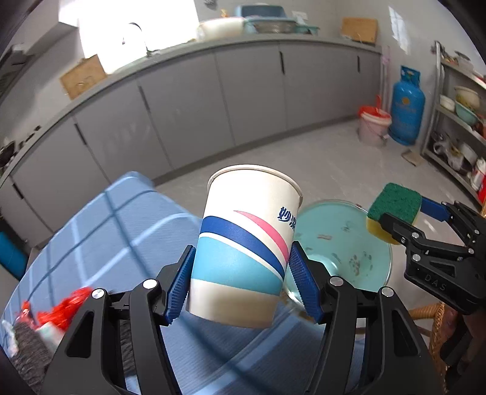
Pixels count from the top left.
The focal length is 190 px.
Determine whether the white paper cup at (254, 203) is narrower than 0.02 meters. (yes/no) No.
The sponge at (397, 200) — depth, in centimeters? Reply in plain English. The depth of the sponge at (397, 200) is 15.1 centimeters.
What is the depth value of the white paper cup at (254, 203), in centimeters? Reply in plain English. The estimated depth of the white paper cup at (254, 203) from the camera is 9.6 centimeters.
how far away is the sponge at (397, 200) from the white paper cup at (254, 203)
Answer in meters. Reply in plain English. The sponge at (397, 200) lies at a distance from the white paper cup at (254, 203) of about 0.172 meters.
